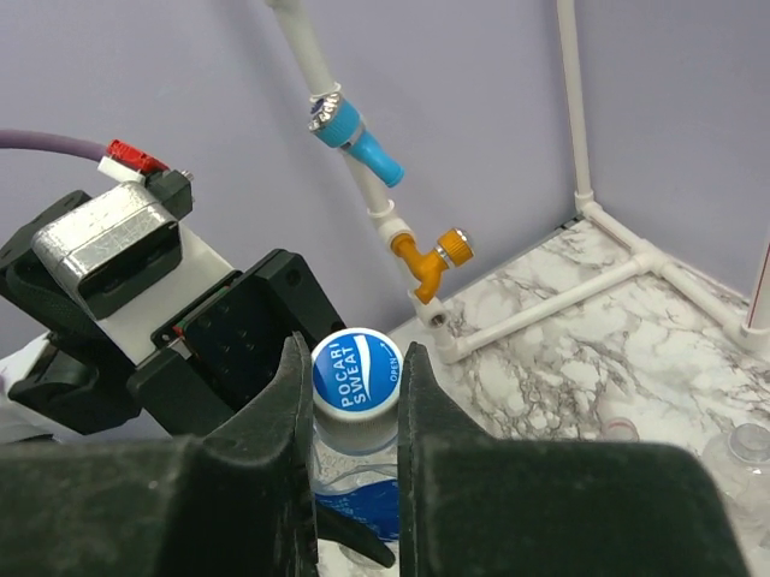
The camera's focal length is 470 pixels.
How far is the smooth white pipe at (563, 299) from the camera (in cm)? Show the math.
Real span ≈ 33.5 cm
Edges: (458, 348), (648, 260)
Apparent span = sqrt((648 - 458)^2 + (348 - 260)^2) = 209 px
Distance = focal length * real span / apparent span = 470 * 33.5 / 209 = 75.3 cm
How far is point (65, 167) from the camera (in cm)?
55.7
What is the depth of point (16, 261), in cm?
21.2
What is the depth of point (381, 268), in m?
0.826
